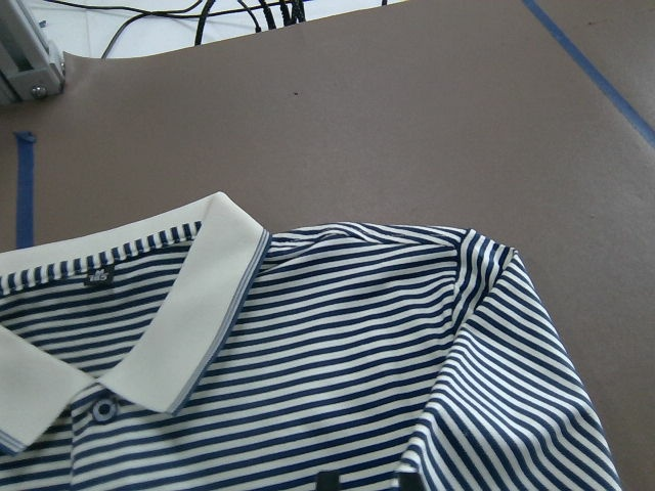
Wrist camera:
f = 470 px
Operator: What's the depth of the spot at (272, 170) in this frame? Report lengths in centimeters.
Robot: 30.6 centimeters
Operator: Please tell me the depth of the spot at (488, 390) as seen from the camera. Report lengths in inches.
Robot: 8.4 inches
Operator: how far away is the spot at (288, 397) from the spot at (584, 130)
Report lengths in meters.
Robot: 0.262 meters
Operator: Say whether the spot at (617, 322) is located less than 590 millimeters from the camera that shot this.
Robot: yes
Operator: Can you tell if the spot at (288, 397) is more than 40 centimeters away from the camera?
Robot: no
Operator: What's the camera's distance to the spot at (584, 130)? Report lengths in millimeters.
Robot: 320 millimeters
